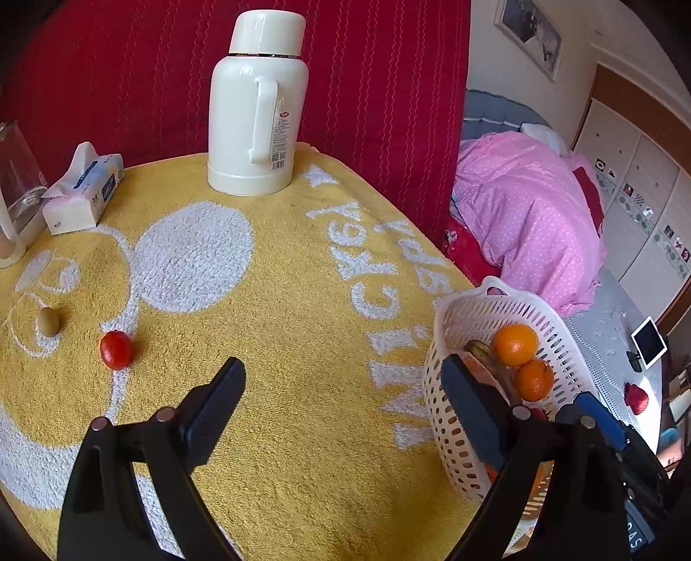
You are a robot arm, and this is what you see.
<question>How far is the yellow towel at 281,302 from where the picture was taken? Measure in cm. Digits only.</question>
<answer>21.9</answer>
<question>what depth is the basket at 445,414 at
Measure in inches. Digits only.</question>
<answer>5.1</answer>
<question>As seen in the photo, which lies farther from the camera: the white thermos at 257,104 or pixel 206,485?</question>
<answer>white thermos at 257,104</answer>
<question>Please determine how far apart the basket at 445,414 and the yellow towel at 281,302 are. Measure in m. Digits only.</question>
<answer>0.153</answer>
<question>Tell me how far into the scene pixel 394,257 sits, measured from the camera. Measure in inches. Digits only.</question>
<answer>11.2</answer>
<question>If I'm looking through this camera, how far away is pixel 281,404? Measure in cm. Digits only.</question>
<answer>16.3</answer>
